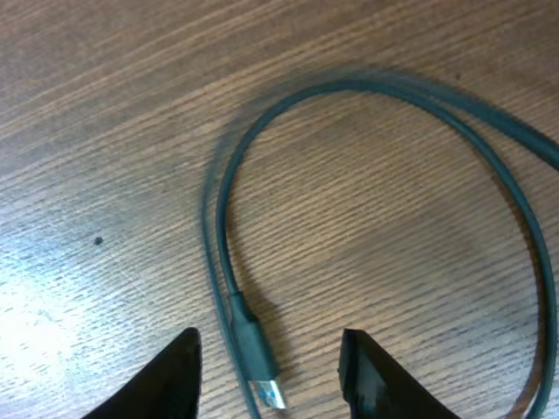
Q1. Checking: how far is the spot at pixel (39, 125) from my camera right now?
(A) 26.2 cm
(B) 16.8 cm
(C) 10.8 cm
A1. (B)

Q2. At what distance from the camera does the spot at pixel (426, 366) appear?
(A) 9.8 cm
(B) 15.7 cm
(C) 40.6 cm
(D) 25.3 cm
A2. (B)

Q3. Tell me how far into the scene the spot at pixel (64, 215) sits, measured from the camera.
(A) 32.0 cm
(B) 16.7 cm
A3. (B)

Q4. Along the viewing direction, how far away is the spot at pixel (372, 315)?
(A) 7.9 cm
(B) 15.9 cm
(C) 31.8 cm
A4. (B)

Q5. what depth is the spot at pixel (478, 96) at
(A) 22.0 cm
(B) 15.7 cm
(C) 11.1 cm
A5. (B)

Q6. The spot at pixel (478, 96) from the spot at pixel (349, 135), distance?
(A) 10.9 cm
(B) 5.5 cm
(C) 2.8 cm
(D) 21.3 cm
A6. (B)

